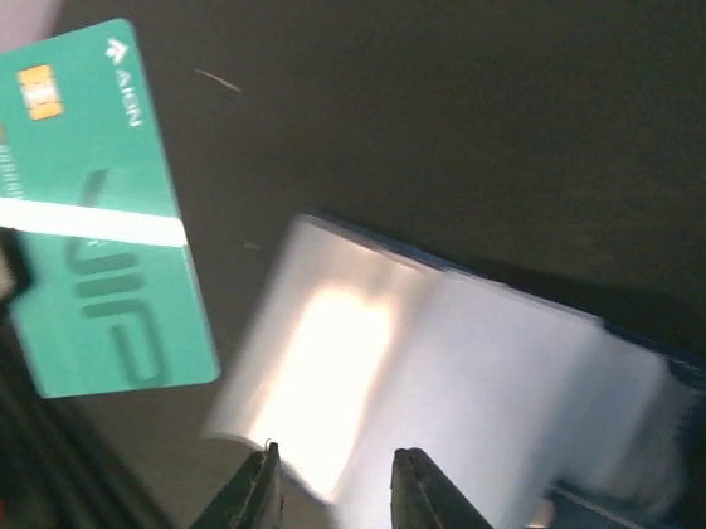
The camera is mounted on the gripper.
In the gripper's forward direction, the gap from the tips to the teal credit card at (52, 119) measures 4.8 cm.
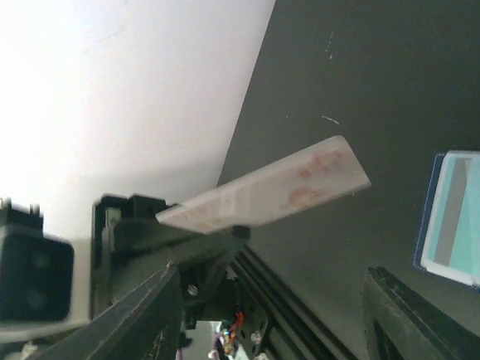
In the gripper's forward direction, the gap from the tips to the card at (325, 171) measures 4.4 cm.
